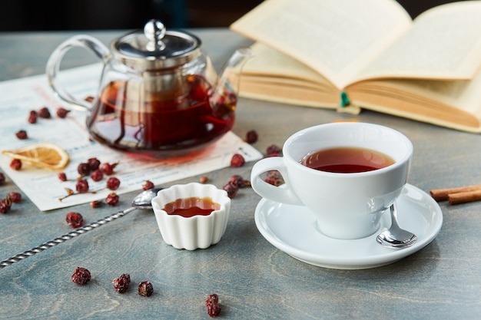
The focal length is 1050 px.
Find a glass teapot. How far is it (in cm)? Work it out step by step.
Location: (155, 90)
Opposite edges: (48, 75), (235, 103)
Span in pixels = √((235 − 48)² + (103 − 75)²) = 189 px
Actual span ≈ 18.0 cm
Distance = focal length × actual span ÷ span in pixels = 1050 × 18.0 ÷ 189 = 100.0 cm
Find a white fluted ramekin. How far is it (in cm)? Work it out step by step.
Location: (194, 224)
Opposite edges: (155, 216), (228, 217)
Span in pixels = √((228 − 155)² + (217 − 216)²) = 73 px
Actual span ≈ 5.9 cm
Distance = focal length × actual span ÷ span in pixels = 1050 × 5.9 ÷ 73 = 84.9 cm
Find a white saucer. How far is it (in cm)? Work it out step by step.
Location: (347, 252)
Opposite edges: (264, 236), (439, 229)
Span in pixels = √((439 − 264)² + (236 − 229)²) = 175 px
Actual span ≈ 14.1 cm
Distance = focal length × actual span ÷ span in pixels = 1050 × 14.1 ÷ 175 = 84.6 cm
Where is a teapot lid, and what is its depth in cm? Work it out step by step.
Location: (156, 47)
Opposite edges: (111, 48), (200, 46)
Span in pixels = √((200 − 111)² + (48 − 46)²) = 89 px
Actual span ≈ 8.4 cm
Distance = focal length × actual span ÷ span in pixels = 1050 × 8.4 ÷ 89 = 99.1 cm
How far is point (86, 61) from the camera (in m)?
1.323
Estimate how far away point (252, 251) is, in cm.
85.7
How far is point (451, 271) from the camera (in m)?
0.820
